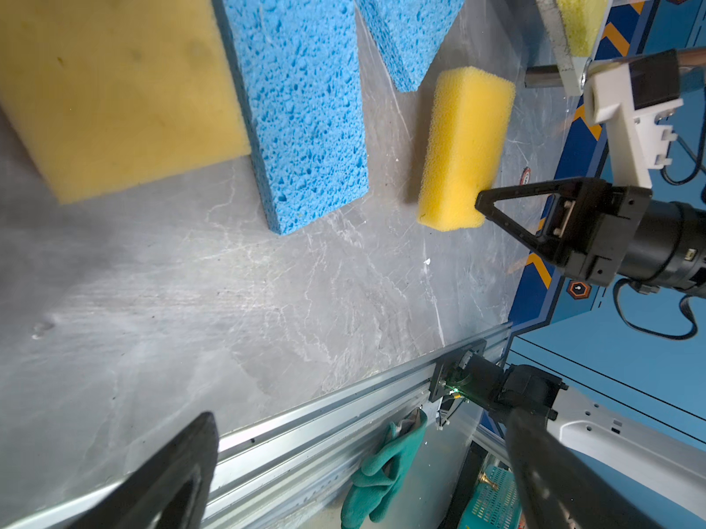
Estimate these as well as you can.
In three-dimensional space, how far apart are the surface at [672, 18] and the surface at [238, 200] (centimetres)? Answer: Approximately 92.9 cm.
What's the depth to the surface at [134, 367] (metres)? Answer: The surface at [134, 367] sits about 0.151 m away.
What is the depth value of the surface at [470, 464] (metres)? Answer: Roughly 0.782 m from the viewpoint.
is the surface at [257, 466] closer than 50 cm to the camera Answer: Yes
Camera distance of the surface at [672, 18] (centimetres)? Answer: I'd say 57.2 cm.
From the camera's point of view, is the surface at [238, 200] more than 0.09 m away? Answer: Yes
